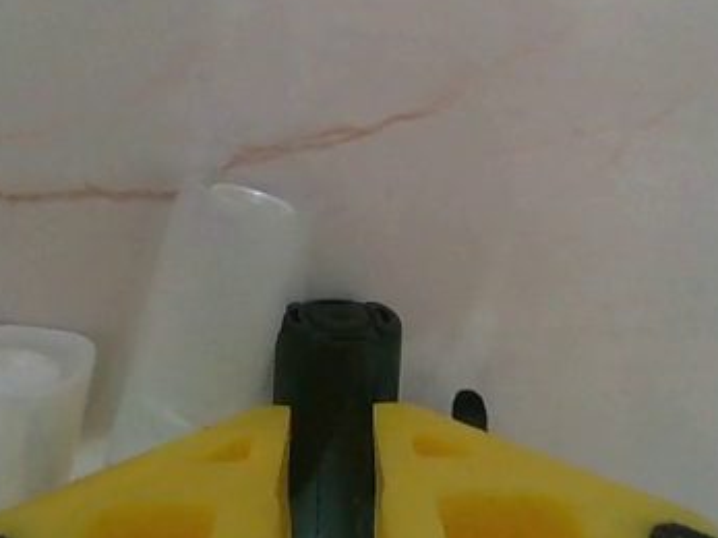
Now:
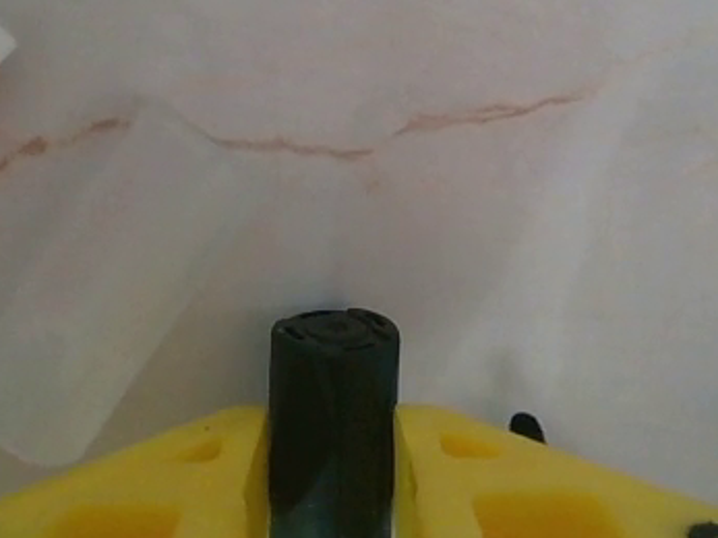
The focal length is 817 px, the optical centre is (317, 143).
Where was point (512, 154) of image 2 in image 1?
[362, 176]
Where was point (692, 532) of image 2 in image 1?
on the gripper
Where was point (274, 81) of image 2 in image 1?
[79, 128]
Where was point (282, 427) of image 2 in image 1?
on the gripper
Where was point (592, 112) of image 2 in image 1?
[452, 125]
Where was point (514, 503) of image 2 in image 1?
on the gripper
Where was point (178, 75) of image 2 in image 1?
out of view
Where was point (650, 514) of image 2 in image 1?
on the gripper
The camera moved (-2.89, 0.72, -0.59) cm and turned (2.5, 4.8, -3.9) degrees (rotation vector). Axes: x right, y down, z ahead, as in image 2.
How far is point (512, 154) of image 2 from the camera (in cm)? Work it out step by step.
In image 1: (362, 176)
Lens distortion: small
Corrected for the turn = (362, 176) rotated by (-2.5, -4.8, 3.9) degrees = (290, 212)
Disparity in x = 290 - 512 = -222 px
Pixels from centre = 290 - 317 = -27 px
Depth = (focal length * move right - pixels from centre * move ahead) / disparity = (817 * (-2.89) - (-27) * (-0.59)) / (-222) = (-2361.13 - 15.93) / (-222) = -2377.06 / (-222) = 10.7 cm
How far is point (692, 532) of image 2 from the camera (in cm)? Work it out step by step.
In image 1: it moves with the camera, so can't triangulate
Estimated depth ~ 6.2 cm
